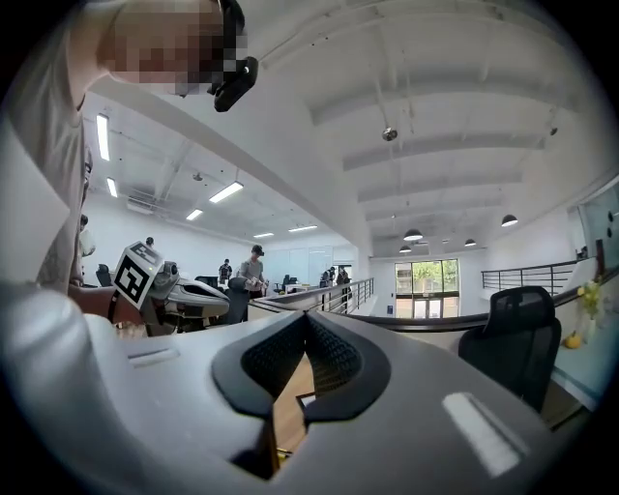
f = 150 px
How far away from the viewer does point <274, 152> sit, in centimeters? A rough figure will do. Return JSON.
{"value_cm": 132}
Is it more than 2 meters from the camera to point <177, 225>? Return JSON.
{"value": true}
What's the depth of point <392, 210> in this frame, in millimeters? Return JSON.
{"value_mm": 4899}
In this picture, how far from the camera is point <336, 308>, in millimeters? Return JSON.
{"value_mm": 2729}
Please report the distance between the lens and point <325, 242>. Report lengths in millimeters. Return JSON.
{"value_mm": 5970}
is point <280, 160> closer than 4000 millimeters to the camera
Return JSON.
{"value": true}
